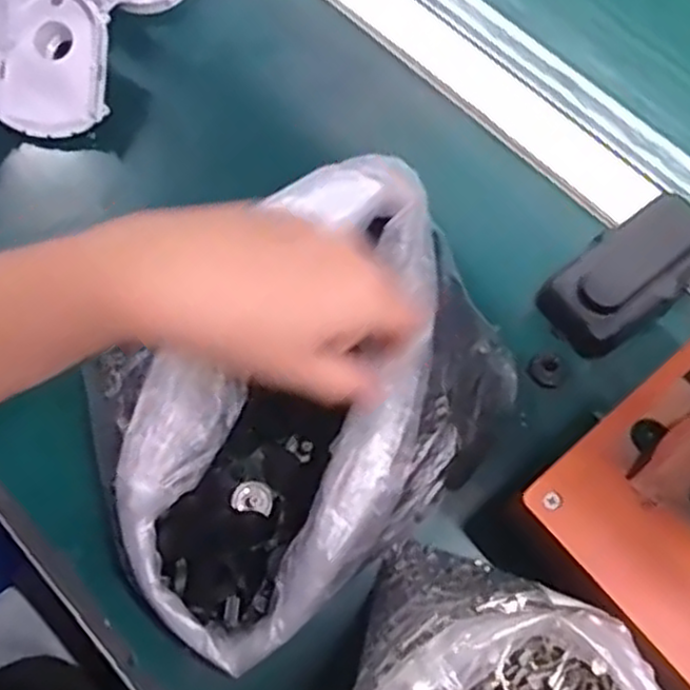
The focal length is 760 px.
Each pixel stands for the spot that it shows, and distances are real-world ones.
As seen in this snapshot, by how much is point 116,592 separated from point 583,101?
0.403m

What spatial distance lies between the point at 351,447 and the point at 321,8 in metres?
0.306

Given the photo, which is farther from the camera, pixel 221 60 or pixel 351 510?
pixel 221 60

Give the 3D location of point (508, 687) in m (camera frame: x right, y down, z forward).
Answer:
(0.060, 0.126, 0.282)

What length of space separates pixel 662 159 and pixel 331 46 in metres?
0.221

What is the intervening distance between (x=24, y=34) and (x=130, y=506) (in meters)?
0.290

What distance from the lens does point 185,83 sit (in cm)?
48.0

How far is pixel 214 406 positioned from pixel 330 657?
0.130 meters

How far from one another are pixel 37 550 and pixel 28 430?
5.9 centimetres

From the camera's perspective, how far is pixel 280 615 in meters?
0.329

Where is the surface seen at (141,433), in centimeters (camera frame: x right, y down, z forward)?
(-9.4, 4.1, 35.3)

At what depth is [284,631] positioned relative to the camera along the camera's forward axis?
32.8 cm

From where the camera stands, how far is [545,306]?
0.424m

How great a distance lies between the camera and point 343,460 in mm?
335

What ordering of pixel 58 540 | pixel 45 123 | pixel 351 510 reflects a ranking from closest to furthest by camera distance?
1. pixel 351 510
2. pixel 58 540
3. pixel 45 123

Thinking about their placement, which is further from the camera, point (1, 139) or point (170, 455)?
point (1, 139)

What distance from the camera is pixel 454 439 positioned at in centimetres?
35.7

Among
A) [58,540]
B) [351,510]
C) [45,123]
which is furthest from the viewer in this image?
[45,123]

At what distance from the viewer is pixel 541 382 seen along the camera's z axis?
406mm

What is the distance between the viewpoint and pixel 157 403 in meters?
0.355

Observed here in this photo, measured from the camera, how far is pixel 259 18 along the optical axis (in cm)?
48.9

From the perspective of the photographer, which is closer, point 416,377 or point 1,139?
point 416,377

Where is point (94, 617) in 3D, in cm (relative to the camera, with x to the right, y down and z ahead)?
(-11.8, 12.8, 36.0)
